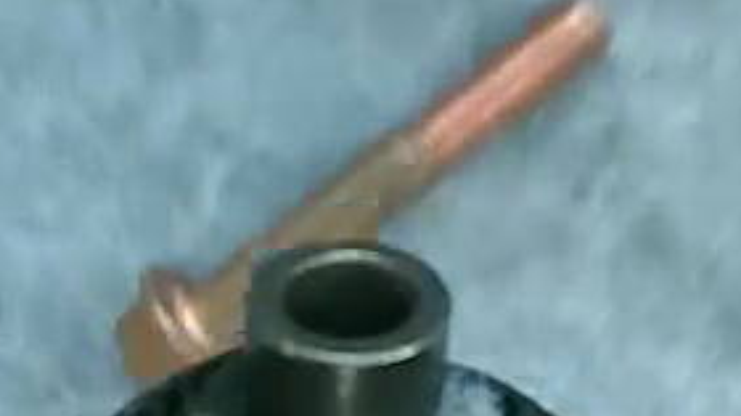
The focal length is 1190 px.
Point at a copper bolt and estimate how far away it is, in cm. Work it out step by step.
Pixel: (419, 133)
Edges: (122, 353), (607, 35)
Size in the image = sqrt((607 - 122)**2 + (353 - 35)**2) = 580 px
True size ~ 7.5 cm
Distance from the camera = focal length * true size / size in the image = 1190 * 7.5 / 580 = 15.4 cm
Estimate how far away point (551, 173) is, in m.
0.158
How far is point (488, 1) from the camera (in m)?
0.154
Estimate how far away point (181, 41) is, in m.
0.158
